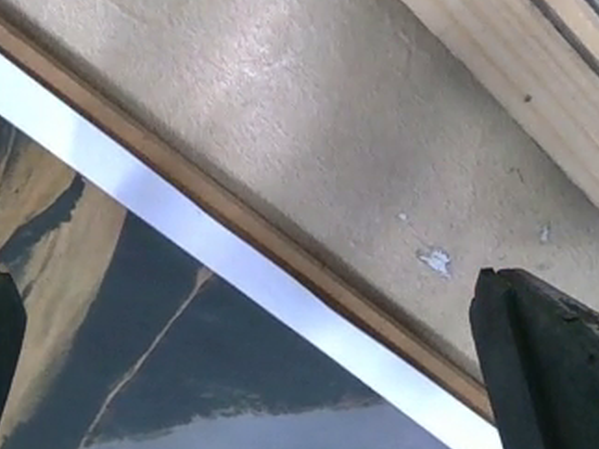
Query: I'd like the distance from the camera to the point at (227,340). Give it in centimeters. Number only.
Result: 18.8
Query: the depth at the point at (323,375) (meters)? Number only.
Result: 0.188
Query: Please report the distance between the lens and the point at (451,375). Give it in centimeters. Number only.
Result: 18.3
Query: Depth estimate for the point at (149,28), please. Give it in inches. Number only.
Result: 6.1
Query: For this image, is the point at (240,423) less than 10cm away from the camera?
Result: no
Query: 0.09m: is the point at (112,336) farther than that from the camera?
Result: yes
